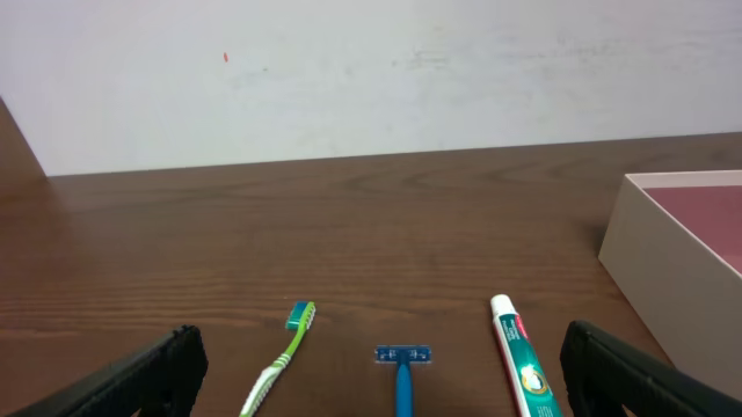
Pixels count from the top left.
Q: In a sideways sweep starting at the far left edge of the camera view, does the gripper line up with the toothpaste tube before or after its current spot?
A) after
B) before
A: A)
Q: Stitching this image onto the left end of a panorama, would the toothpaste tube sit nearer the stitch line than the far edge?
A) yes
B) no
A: A)
